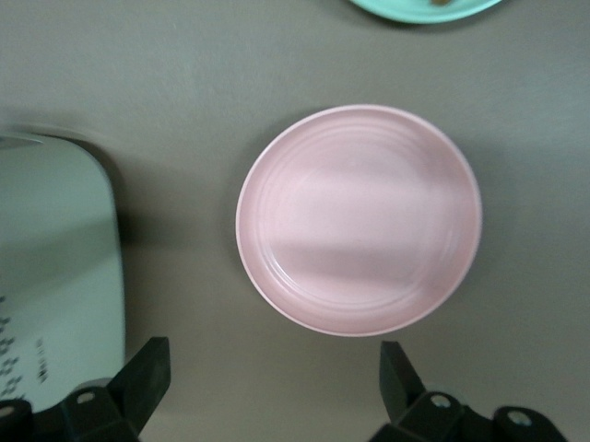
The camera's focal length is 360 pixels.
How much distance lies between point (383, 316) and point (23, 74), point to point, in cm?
About 36.8 centimetres, straight-line.

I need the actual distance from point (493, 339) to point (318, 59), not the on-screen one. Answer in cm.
Roughly 30.7 centimetres.

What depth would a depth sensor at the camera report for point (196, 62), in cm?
Roughly 28.0 centimetres from the viewpoint.

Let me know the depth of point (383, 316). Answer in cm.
I'd estimate 33.0 centimetres.

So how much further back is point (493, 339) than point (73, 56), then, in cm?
Looks like 6.6 centimetres.

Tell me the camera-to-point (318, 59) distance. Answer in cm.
Around 27.8 centimetres.

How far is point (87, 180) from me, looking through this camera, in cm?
Depth: 26.8 centimetres.

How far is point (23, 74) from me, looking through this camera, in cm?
Around 28.6 centimetres.

